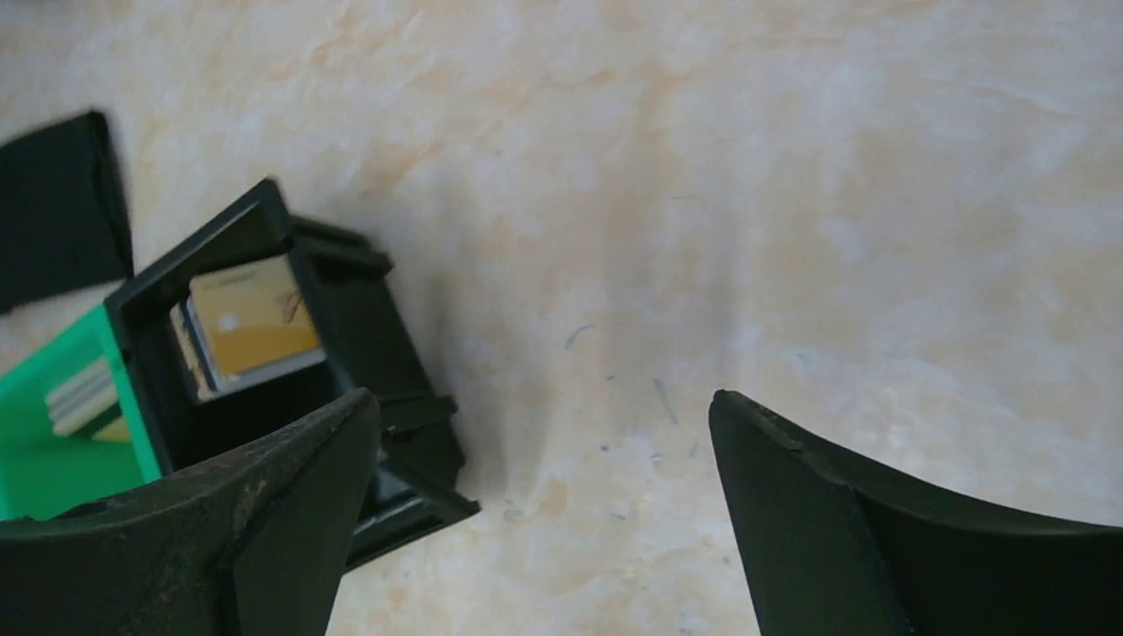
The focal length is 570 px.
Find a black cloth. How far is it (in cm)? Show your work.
Location: (64, 217)
Edge pixels: (39, 129), (68, 291)
Span in the image = √((68 - 39)² + (291 - 129)²) = 165 px
Real span ≈ 12.1 cm
Depth = focal length · real span / span in the image = 570 · 12.1 / 165 = 41.8 cm
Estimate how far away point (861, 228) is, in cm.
25.6
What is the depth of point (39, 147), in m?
0.41
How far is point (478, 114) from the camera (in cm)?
31.7
